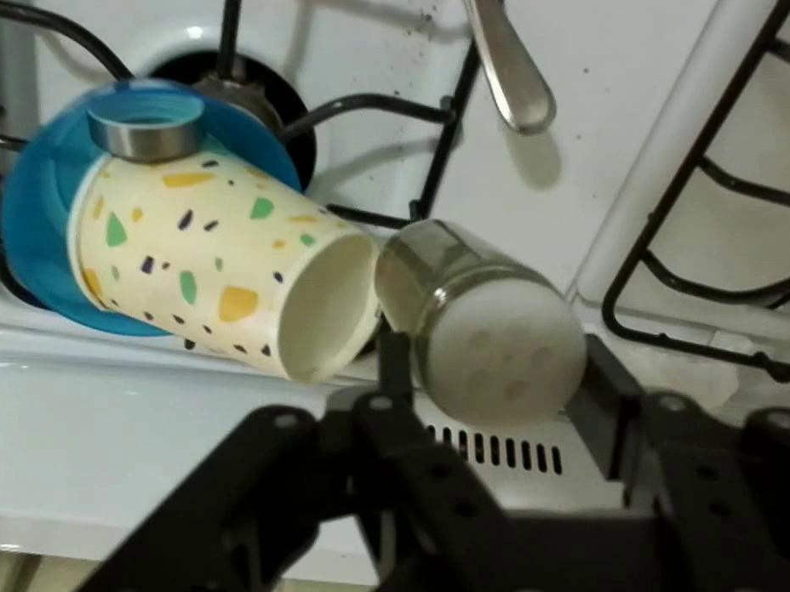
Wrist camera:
1. To guide a person at the camera from the grate near column 482, row 449 to the patterned paper cup near column 209, row 253, do I say go right or left?
left
2. If you number the objects in this photo along a horizontal line so that the patterned paper cup near column 209, row 253 gets a smaller number than the grate near column 482, row 449, do you start counting from the left or right?
left
